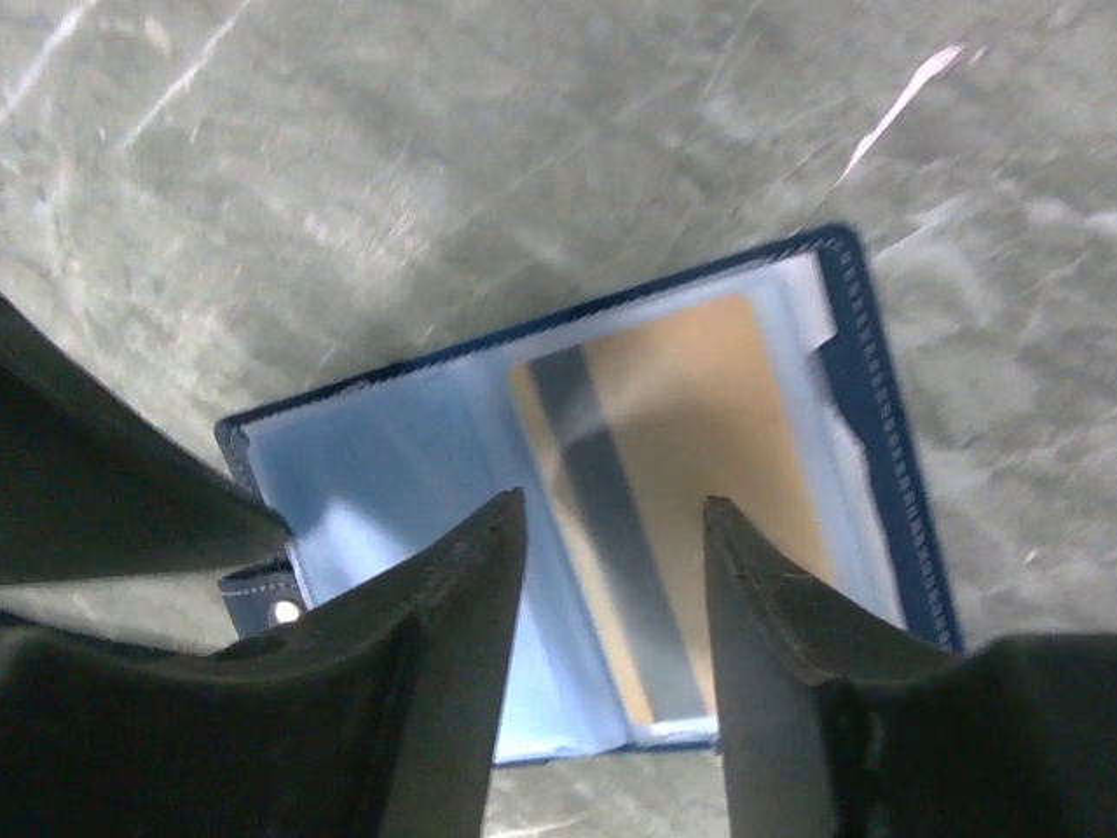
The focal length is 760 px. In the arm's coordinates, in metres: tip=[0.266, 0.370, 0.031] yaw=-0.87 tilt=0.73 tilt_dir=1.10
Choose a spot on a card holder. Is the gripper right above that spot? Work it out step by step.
Card holder: at (700, 388)
Going straight down, the gripper lands at: (641, 484)
Error right in the image ≈ 0.013 m
Error up in the image ≈ 0.022 m
Image right, in the arm's axes = (cos(yaw), sin(yaw)) = (cos(-0.87), sin(-0.87)) = (0.645, -0.764)
Image up, in the arm's axes = (-sin(yaw), cos(yaw)) = (0.764, 0.645)
Move = error right * image right + error up * image up = 0.013 * (0.645, -0.764) + 0.022 * (0.764, 0.645) = (0.025, 0.004) m
Target = tip + move = (0.266, 0.370) + (0.025, 0.004) = (0.291, 0.374) m
Distance to move = sqrt(0.025^2 + 0.004^2) = 0.025 m
Lined up (within 0.02 m)? 0.025 >= 0.02, so no
